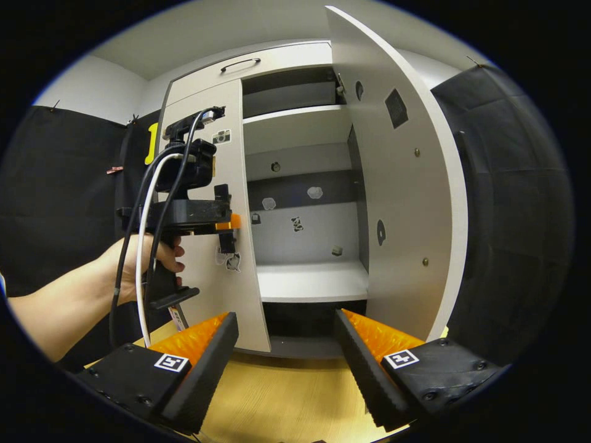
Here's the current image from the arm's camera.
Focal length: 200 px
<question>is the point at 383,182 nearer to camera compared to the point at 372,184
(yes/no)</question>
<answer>Yes</answer>
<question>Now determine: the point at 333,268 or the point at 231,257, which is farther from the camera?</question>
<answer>The point at 333,268</answer>
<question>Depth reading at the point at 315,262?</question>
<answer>Approximately 62.3 centimeters</answer>
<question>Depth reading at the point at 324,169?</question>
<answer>Approximately 59.6 centimeters</answer>
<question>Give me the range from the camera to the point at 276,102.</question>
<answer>Approximately 52.5 centimeters</answer>
